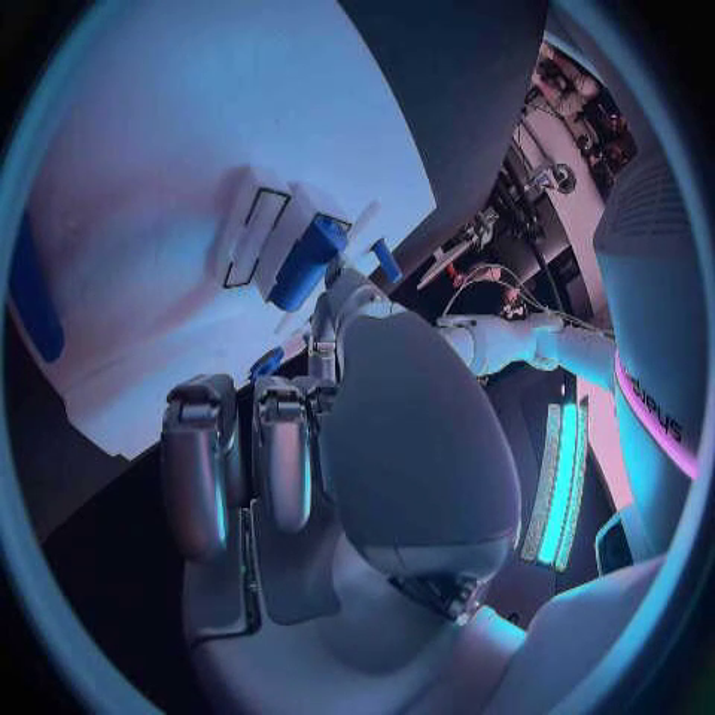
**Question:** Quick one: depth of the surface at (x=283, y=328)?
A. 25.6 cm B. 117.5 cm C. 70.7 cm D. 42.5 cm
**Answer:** A

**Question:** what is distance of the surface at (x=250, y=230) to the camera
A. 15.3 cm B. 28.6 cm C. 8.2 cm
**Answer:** C

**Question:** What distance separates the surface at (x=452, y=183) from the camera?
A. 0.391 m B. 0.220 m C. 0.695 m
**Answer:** B

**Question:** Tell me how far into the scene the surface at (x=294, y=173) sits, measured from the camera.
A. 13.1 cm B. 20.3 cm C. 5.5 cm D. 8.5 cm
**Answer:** D

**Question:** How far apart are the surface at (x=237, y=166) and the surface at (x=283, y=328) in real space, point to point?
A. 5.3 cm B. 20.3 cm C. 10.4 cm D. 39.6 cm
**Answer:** B

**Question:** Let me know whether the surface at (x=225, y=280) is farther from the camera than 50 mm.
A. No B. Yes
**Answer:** B

